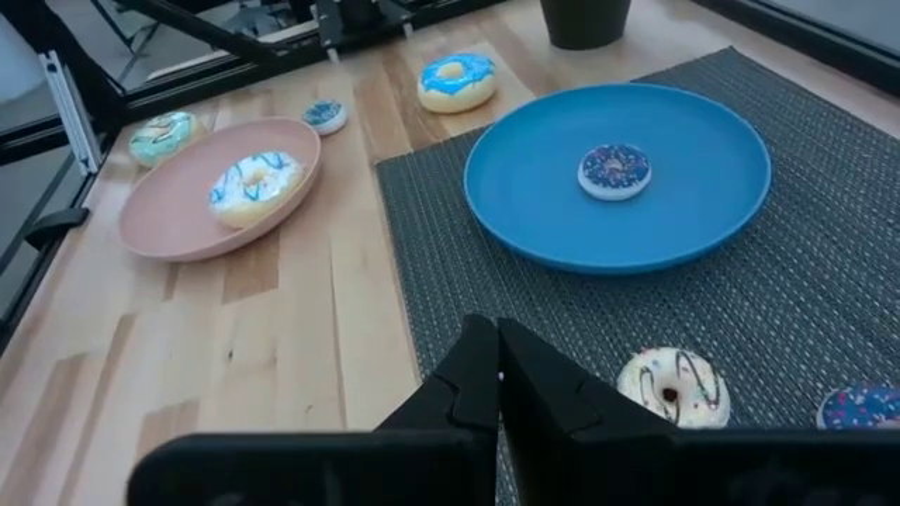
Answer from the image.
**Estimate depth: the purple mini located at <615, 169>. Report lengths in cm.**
32.3

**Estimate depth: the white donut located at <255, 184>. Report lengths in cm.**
37.3

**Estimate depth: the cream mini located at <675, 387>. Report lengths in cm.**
21.9

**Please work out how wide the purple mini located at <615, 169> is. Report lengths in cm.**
4.9

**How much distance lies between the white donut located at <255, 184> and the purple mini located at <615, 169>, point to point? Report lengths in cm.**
28.1

